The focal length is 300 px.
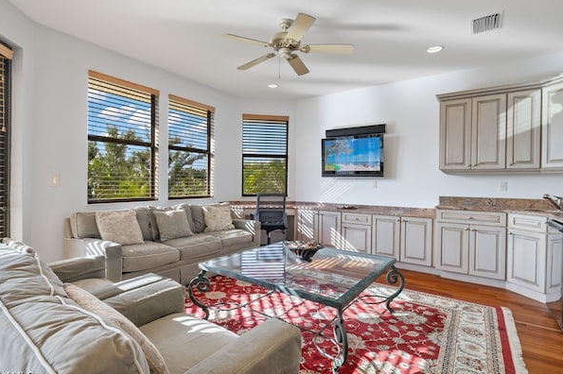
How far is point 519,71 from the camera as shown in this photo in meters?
3.79

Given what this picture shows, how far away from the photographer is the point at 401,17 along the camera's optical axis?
272cm

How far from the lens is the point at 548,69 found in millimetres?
3612

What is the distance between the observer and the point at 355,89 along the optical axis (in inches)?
196

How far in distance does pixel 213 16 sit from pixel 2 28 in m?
1.76

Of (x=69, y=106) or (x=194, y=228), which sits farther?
(x=194, y=228)

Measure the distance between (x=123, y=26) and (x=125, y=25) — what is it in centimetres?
3

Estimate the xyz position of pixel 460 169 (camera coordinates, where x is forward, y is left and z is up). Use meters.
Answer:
(3.93, -2.32, 0.23)

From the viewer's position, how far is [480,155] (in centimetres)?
379

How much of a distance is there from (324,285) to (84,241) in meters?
2.43

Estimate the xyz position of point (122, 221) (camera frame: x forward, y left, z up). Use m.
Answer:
(3.21, 1.74, -0.38)

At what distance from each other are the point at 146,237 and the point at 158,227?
0.18 metres

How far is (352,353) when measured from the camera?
2.12 metres

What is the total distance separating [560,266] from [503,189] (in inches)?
43.4

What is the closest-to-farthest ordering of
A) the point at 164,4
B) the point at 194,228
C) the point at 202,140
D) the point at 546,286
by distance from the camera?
the point at 164,4 < the point at 546,286 < the point at 194,228 < the point at 202,140

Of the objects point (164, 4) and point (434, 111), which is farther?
point (434, 111)

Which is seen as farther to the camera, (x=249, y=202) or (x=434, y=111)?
(x=249, y=202)

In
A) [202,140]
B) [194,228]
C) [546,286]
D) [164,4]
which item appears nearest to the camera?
[164,4]

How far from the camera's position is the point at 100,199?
3.55 metres

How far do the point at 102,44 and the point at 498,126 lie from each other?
189 inches

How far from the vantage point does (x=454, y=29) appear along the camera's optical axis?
9.69 ft

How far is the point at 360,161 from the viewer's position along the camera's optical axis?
15.9ft

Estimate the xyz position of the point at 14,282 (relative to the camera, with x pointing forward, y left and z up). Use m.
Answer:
(0.90, 0.82, -0.30)
